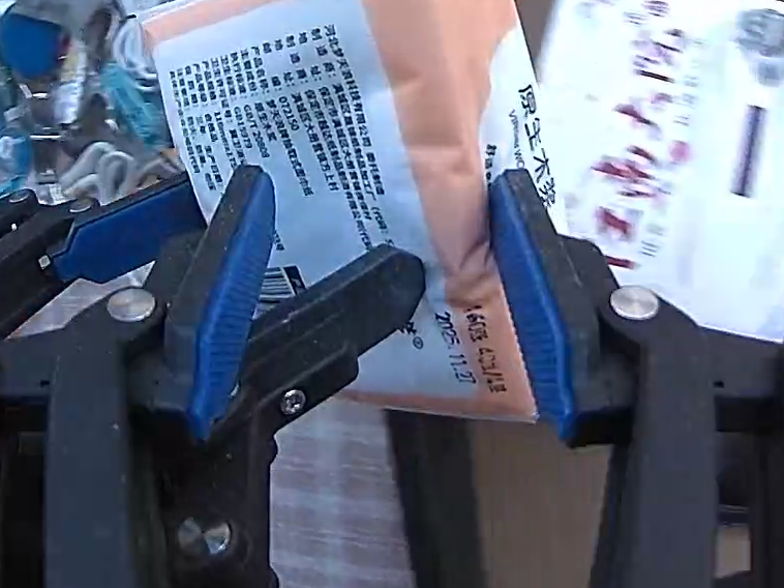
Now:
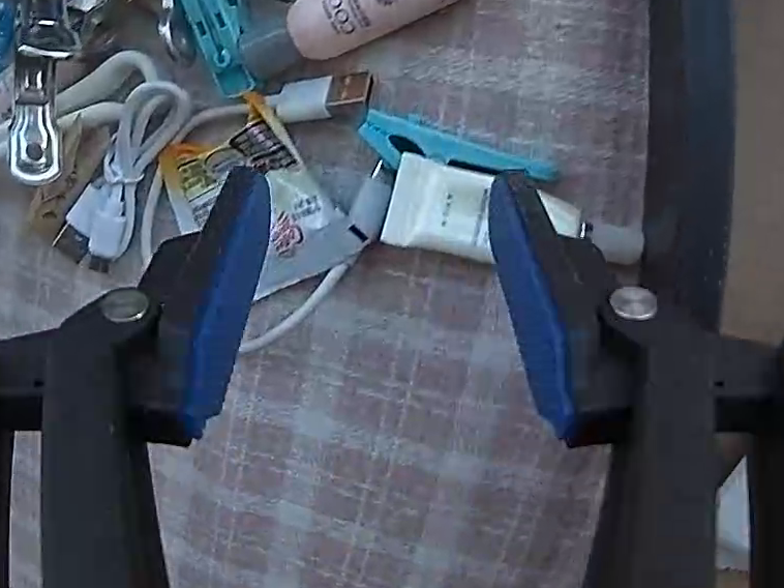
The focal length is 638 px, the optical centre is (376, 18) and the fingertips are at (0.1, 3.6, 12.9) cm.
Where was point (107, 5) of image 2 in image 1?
[80, 118]
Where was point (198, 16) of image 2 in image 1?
[128, 111]
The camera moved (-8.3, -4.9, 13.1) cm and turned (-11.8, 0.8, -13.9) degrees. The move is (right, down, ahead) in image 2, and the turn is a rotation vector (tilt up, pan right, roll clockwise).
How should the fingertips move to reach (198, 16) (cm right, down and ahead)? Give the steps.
Same point in image 1: (128, 111)
Lens distortion: noticeable, but triangulation still works here
Without the rotation = (128, 111) rotated by (11.8, -0.8, 13.9) degrees = (118, -83)
Disparity in y = -83 - 16 = -99 px
Pixels from centre = -83 - 18 = -101 px
Depth = (focal length * move down - pixels from centre * move ahead) / disparity = (638 * (-4.9) - (-101) * 13.1) / (-99) = (-3126.2 - (-1323.1)) / (-99) = -1803.1 / (-99) = 18.2 cm
Right of the camera: about -5.3 cm
Down from the camera: about -0.1 cm
From the fingertips = (right, down, depth) - fingertips = (-5.3, -0.1, 18.2) - (0.1, 3.6, 12.9) = (-5.4, -3.7, 5.3) cm
Between the fingers? no
